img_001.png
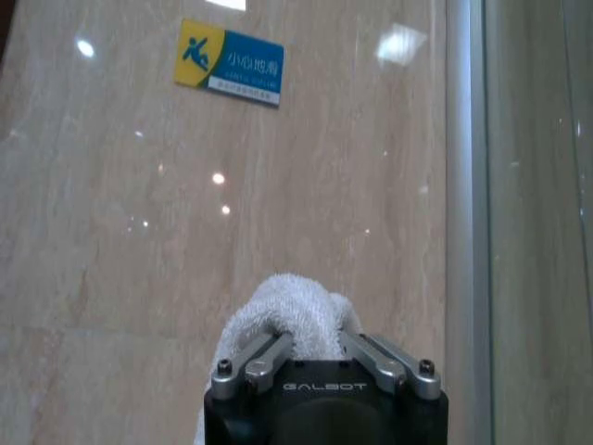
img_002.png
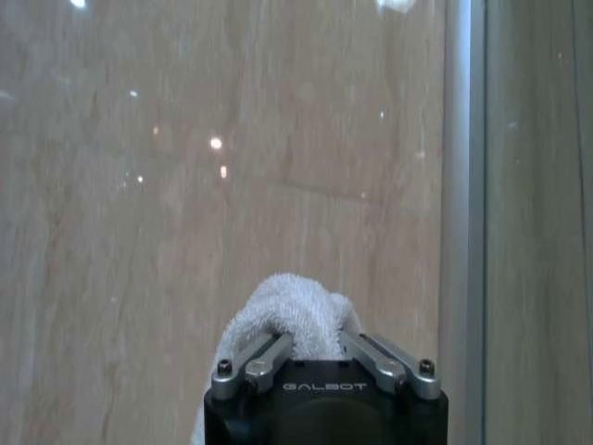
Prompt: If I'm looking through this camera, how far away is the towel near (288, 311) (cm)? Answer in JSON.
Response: {"value_cm": 17.1}

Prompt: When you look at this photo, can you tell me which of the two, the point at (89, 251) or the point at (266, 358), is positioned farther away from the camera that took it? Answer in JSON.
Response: {"value": "point at (89, 251)"}

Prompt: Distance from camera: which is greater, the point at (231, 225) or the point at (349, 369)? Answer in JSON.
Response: {"value": "point at (231, 225)"}

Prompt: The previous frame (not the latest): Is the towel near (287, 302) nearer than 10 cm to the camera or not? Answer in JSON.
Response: {"value": false}

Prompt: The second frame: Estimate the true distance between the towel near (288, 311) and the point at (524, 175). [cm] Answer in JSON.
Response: {"value_cm": 40.4}

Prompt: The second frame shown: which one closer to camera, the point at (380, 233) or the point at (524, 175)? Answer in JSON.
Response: {"value": "point at (380, 233)"}

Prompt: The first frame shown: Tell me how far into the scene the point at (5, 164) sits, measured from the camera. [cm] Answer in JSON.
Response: {"value_cm": 29.6}

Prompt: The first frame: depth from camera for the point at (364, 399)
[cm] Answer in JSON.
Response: {"value_cm": 12.5}

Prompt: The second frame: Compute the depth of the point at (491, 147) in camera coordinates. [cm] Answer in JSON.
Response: {"value_cm": 36.7}

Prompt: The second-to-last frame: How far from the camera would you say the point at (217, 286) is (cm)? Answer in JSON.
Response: {"value_cm": 32.0}

